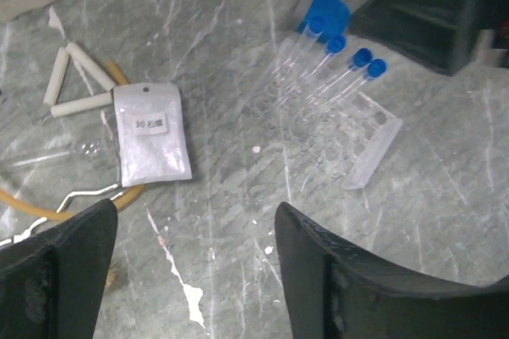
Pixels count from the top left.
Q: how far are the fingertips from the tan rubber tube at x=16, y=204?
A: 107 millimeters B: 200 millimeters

B

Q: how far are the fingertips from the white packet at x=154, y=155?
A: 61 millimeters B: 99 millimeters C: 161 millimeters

C

